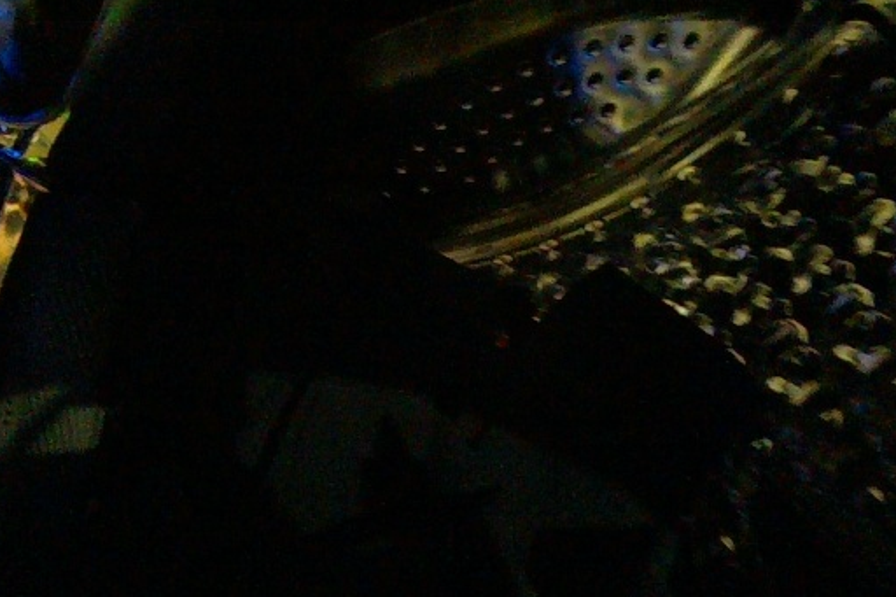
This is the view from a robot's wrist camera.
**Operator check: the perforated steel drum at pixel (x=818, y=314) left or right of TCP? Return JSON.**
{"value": "right"}

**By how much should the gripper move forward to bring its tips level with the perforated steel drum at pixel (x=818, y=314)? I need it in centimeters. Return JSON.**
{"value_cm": 20.3}

